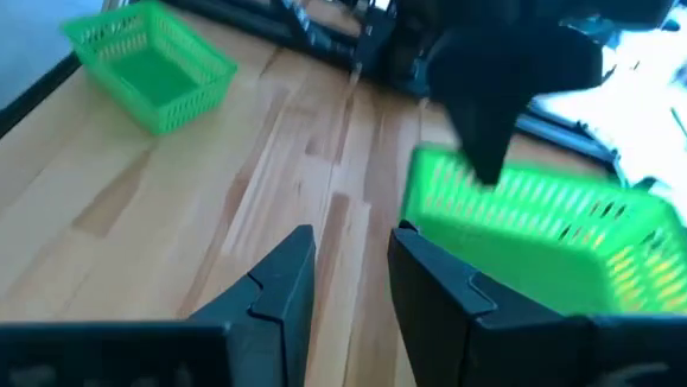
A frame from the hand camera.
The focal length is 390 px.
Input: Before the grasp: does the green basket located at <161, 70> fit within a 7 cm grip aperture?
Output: no
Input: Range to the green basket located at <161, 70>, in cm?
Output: 45.9
